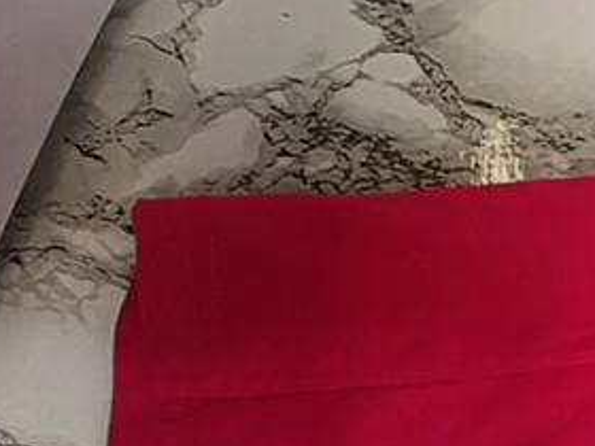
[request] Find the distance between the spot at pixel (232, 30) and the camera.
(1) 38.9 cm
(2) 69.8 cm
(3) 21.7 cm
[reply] 3
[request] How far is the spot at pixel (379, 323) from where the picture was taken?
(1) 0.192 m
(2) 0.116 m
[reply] 1
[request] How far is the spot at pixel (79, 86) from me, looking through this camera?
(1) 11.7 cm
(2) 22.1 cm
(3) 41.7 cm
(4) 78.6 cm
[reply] 2
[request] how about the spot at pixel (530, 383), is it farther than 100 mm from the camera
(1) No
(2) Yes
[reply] 2
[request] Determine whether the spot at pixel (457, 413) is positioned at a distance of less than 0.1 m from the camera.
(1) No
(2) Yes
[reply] 1
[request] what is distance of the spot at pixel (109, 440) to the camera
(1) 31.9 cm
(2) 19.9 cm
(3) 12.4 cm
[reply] 2
